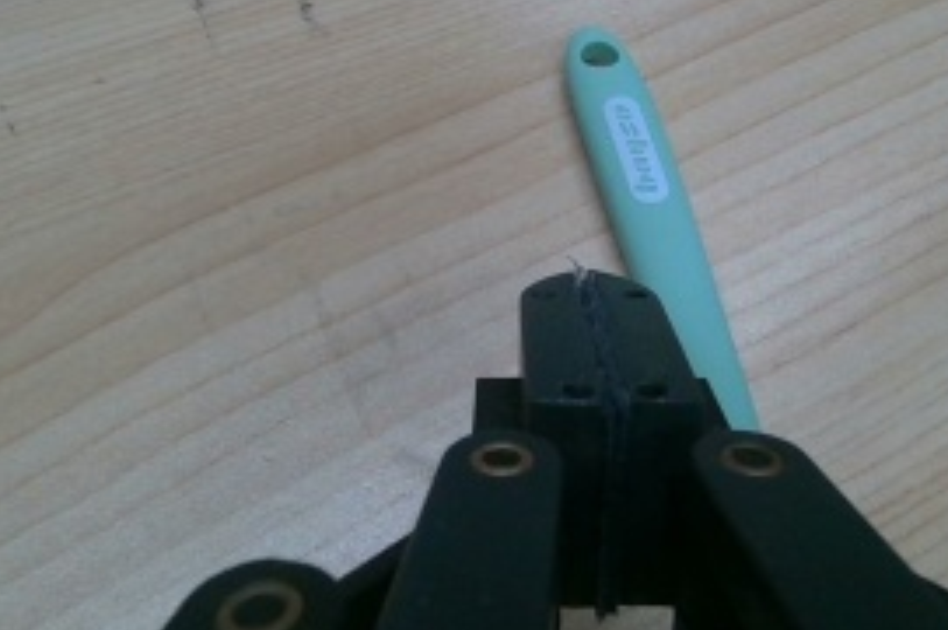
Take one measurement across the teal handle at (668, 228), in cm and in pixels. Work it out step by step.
Real span ≈ 1.4 cm
Edges: (621, 245), (694, 220)
Apparent span = √((694 − 621)² + (245 − 220)²) = 77 px
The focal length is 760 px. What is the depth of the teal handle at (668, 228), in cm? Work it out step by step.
Distance = focal length × real span ÷ apparent span = 760 × 1.4 ÷ 77 = 13.8 cm
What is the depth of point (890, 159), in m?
0.15
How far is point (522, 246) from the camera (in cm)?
13.8
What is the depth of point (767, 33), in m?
0.16
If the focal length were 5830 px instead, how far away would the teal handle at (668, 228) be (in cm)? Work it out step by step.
Distance = focal length × real span ÷ apparent span = 5830 × 1.4 ÷ 77 = 106.0 cm
